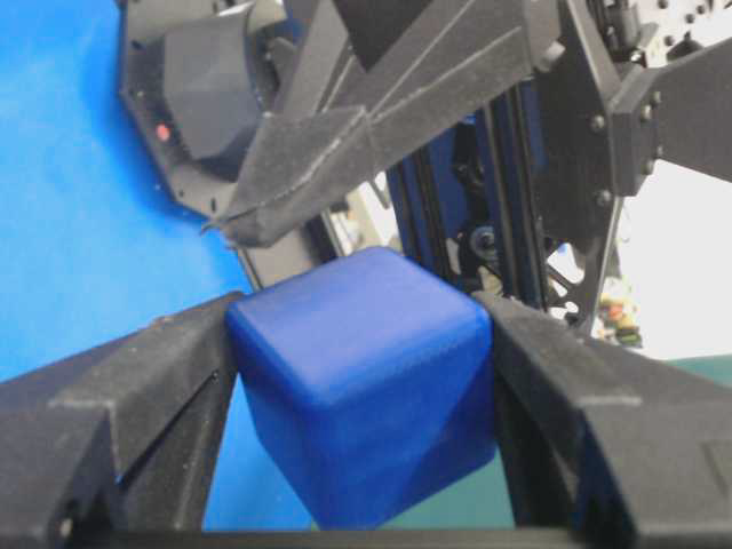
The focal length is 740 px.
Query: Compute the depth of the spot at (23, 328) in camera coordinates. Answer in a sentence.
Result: The camera sees the spot at (23, 328) at a depth of 42.5 centimetres.
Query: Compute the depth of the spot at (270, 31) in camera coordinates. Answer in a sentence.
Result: The camera sees the spot at (270, 31) at a depth of 54.1 centimetres.
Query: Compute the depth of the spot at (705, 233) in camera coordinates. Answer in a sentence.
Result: The camera sees the spot at (705, 233) at a depth of 233.9 centimetres.
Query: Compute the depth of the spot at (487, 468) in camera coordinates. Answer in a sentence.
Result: The camera sees the spot at (487, 468) at a depth of 68.5 centimetres.
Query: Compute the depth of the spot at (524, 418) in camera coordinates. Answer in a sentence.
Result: The camera sees the spot at (524, 418) at a depth of 12.8 centimetres.
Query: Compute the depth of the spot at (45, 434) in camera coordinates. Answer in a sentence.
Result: The camera sees the spot at (45, 434) at a depth of 8.3 centimetres.
